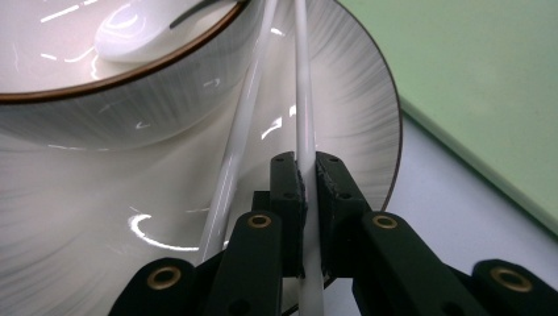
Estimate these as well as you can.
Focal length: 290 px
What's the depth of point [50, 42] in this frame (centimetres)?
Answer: Roughly 12.0 centimetres from the viewpoint.
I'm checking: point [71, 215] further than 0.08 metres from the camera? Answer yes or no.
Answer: yes
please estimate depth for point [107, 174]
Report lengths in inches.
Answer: Roughly 4.9 inches from the viewpoint.
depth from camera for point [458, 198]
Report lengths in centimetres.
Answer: The depth is 13.7 centimetres.
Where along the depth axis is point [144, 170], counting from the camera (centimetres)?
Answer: Roughly 12.6 centimetres from the viewpoint.
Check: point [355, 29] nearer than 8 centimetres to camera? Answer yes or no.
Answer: no
